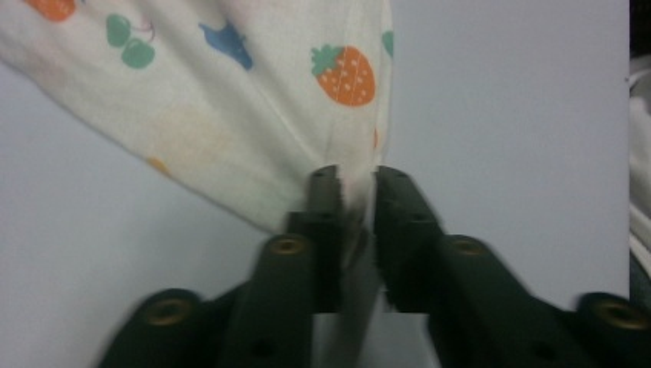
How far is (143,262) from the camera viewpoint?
10.6 cm

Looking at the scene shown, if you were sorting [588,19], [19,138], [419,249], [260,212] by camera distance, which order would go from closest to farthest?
[419,249] < [260,212] < [19,138] < [588,19]

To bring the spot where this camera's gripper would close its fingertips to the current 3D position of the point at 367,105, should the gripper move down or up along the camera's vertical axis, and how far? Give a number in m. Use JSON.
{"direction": "up", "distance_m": 0.029}

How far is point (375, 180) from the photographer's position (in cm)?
9.6

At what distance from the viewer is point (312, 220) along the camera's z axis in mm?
76

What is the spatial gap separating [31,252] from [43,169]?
1.23 inches

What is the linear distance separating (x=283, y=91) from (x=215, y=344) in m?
0.081

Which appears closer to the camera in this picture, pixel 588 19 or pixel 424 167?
pixel 424 167

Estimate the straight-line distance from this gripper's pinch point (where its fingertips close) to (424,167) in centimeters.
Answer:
3.2

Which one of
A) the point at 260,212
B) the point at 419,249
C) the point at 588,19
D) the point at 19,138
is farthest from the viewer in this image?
the point at 588,19

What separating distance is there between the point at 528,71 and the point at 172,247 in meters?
0.164

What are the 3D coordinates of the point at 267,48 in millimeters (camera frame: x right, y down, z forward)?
(-21, -49, 120)

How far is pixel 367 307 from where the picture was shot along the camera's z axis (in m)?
0.103

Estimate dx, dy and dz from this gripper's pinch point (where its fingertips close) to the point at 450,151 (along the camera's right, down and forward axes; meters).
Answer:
(0.039, -0.015, 0.017)

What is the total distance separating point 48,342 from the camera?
9.6cm

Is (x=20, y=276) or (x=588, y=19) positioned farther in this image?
(x=588, y=19)

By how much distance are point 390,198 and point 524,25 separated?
14.0cm

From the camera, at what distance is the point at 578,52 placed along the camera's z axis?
6.13 inches

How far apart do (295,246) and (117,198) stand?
0.081m

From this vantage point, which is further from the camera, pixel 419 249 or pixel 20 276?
pixel 20 276

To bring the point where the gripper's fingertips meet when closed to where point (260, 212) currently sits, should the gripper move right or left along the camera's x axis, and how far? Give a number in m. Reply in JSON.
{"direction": "left", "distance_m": 0.029}

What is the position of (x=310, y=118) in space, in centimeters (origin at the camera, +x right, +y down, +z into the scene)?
(-0.5, -2.2, 11.0)

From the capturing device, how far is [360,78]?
0.389ft

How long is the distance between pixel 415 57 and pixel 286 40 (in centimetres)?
6.2

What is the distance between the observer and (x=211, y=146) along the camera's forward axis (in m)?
0.105

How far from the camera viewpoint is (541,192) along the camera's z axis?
0.123 meters

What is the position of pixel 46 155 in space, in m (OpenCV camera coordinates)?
(-0.103, -0.011, 0.123)
